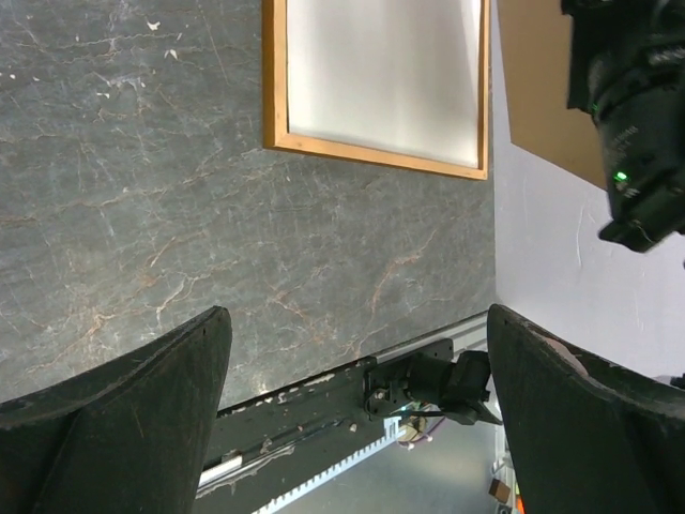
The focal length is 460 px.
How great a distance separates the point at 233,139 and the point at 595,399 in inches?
16.86

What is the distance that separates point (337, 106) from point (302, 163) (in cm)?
8.8

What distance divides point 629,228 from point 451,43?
0.584 m

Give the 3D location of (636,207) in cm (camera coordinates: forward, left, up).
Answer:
(20.8, -13.7, 2.3)

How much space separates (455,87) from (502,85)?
0.169 metres

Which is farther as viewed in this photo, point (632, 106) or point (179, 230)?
point (179, 230)

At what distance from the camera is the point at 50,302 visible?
0.351 meters

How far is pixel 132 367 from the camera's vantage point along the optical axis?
95mm

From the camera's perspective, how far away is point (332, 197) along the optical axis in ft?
1.796

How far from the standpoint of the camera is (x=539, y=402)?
10.2 cm

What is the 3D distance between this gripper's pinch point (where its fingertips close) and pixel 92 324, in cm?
30.2

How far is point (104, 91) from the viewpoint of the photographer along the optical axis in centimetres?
37.1

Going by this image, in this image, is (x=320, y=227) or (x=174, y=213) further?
(x=320, y=227)

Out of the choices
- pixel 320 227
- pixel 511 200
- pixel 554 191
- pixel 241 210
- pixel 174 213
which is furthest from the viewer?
pixel 511 200

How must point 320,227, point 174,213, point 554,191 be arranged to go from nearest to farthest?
point 174,213 < point 320,227 < point 554,191

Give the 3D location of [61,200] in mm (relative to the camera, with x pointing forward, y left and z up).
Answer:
(353, 210, 42)

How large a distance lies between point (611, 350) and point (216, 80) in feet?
2.364

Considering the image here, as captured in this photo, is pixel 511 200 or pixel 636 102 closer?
pixel 636 102

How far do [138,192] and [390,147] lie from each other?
0.334m

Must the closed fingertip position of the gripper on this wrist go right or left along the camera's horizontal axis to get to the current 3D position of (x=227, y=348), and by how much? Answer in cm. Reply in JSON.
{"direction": "left", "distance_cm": 4.1}

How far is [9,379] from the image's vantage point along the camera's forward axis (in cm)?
33.5

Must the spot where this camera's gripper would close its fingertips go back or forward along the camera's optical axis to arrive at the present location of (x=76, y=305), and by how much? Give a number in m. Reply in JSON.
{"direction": "forward", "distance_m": 0.214}

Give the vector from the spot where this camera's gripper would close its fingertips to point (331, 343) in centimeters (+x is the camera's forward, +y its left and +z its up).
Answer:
(40.7, 1.8, -8.4)

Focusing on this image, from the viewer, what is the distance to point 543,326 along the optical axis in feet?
2.707

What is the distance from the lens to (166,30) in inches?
15.88

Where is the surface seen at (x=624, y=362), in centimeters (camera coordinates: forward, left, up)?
(73.6, -46.4, -17.4)

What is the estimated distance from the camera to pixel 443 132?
70.1cm
